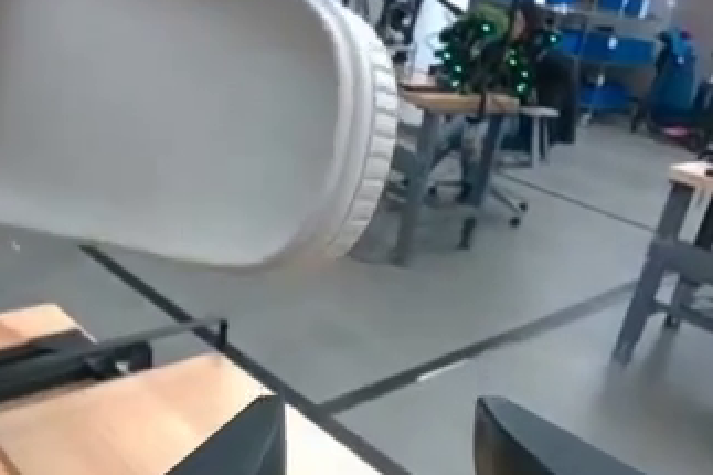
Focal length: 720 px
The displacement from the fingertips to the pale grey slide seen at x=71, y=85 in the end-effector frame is 0.088 m to the left, 0.040 m up and 0.129 m forward.
